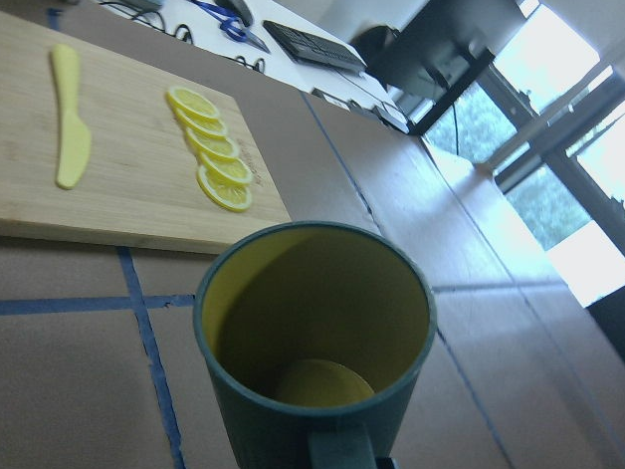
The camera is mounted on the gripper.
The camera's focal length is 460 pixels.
Does the spot at <394, 359> sit beyond the 20 cm mark from the camera?
no
In this image, is the spot at <441, 233> over 100 cm away from the camera?
no
Say the depth of the spot at <403, 307>.
16.0 cm
quick check: the spot at <189, 149> or the spot at <378, 75> closer to cam?
the spot at <189, 149>
How far would I have to move to get from the spot at <378, 75> to the spot at <189, 149> in a straight line?
74.2 cm
Would you say the spot at <458, 42> lies more than 200 cm from where the camera is?
no
I'd like the distance from the camera to the spot at <306, 165>.
63.8 cm
